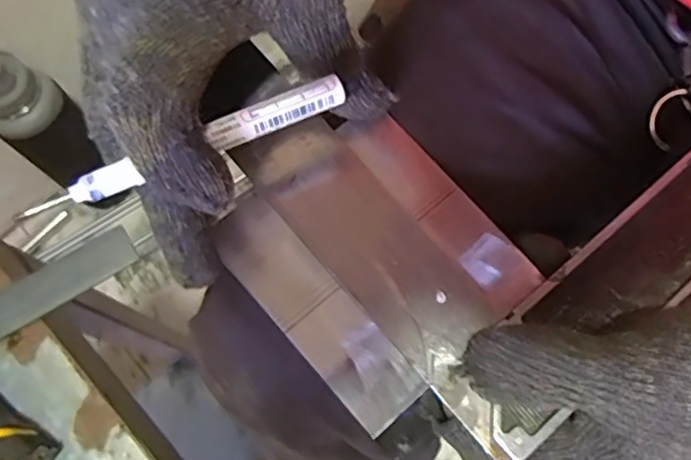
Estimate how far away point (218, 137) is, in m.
0.22
